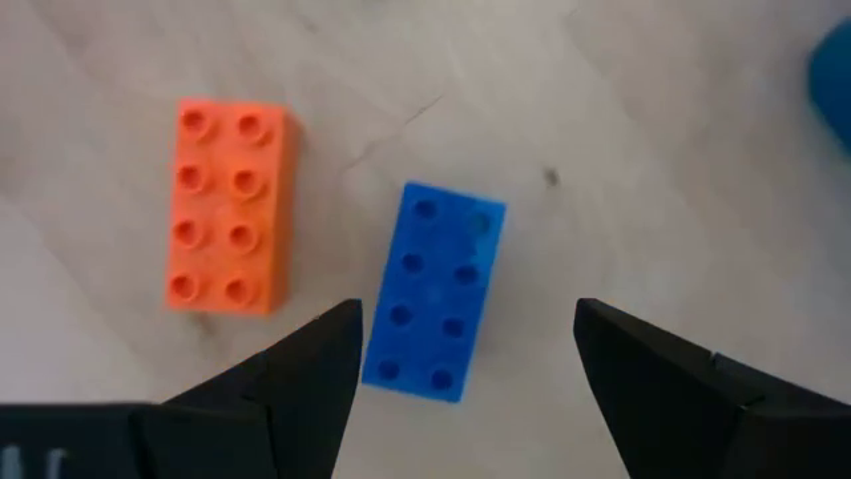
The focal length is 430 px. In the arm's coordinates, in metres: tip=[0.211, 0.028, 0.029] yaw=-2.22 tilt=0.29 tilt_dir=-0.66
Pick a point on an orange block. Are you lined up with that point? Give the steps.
Orange block: pixel (229, 206)
Where the gripper would land: (463, 304)
Offset right in the picture ≈ -0.066 m
Offset up in the picture ≈ 0.028 m
Picture right, in the arm's axes = (cos(yaw), sin(yaw)) = (cos(-2.22), sin(-2.22)) = (-0.605, -0.797)
Picture up, in the arm's axes = (-sin(yaw), cos(yaw)) = (0.797, -0.605)
Move = offset right × picture right + offset up × picture up = -0.066 × (-0.605, -0.797) + 0.028 × (0.797, -0.605) = (0.062, 0.036) m
New position = tip + move = (0.211, 0.028) + (0.062, 0.036) = (0.273, 0.064) m
Distance to move = √(0.062² + 0.036²) = 0.072 m
Lined up (within 0.02 m)? 0.072 ≥ 0.02, so no
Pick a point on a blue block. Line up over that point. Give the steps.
Blue block: pixel (436, 289)
Where the gripper would land: (463, 304)
Offset right in the picture ≈ -0.007 m
Offset up in the picture ≈ 0.005 m
Picture right, in the arm's axes = (cos(yaw), sin(yaw)) = (cos(-2.22), sin(-2.22)) = (-0.605, -0.797)
Picture up, in the arm's axes = (-sin(yaw), cos(yaw)) = (0.797, -0.605)
Move = offset right × picture right + offset up × picture up = -0.007 × (-0.605, -0.797) + 0.005 × (0.797, -0.605) = (0.008, 0.003) m
New position = tip + move = (0.211, 0.028) + (0.008, 0.003) = (0.219, 0.031) m
Distance to move = √(0.008² + 0.003²) = 0.009 m
Lined up before the move (within 0.02 m)? 0.009 < 0.02, so yes
